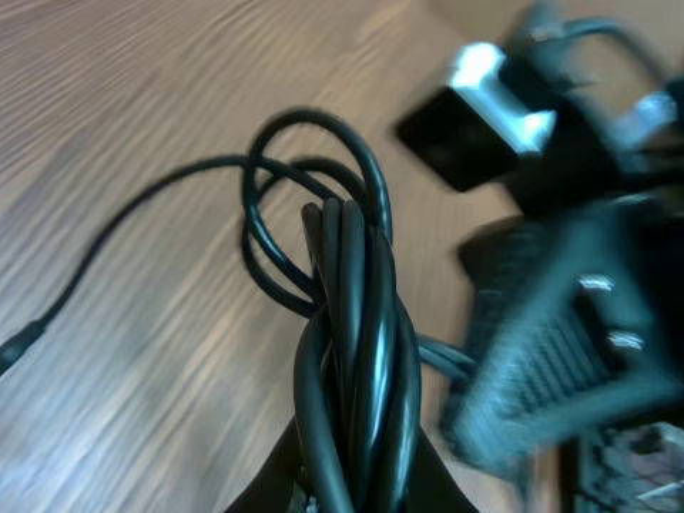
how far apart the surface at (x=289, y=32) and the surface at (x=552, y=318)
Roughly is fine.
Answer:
Roughly 489 mm.
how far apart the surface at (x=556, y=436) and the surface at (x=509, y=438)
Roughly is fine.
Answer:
Roughly 17 mm.
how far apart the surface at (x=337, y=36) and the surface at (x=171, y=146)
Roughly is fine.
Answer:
Roughly 297 mm.
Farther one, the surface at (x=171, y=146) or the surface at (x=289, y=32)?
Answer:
The surface at (x=289, y=32).
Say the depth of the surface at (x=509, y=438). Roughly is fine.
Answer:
Roughly 123 mm.
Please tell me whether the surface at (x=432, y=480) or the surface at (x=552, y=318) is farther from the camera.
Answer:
The surface at (x=552, y=318).
